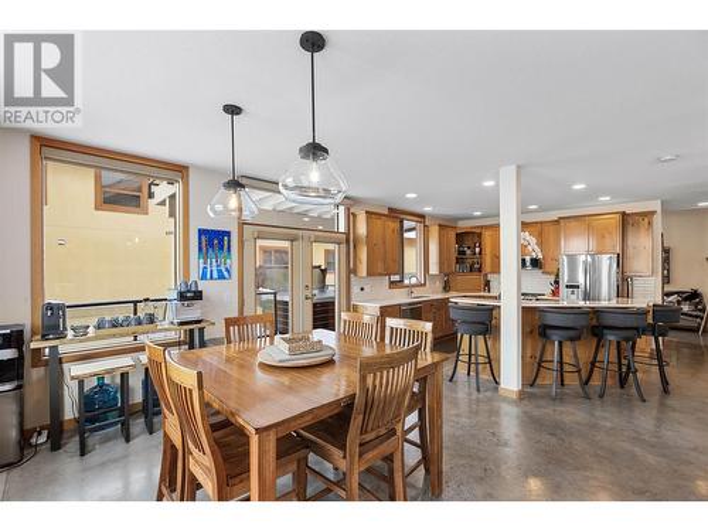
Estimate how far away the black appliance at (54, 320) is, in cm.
262.5
